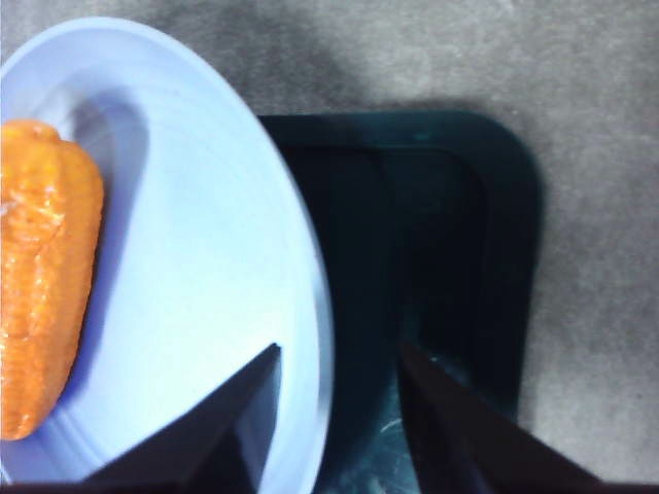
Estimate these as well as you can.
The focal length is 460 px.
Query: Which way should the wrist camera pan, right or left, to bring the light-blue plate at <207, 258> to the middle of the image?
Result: Left
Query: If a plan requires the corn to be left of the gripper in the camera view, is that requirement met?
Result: Yes
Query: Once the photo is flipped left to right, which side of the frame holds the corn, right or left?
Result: Right
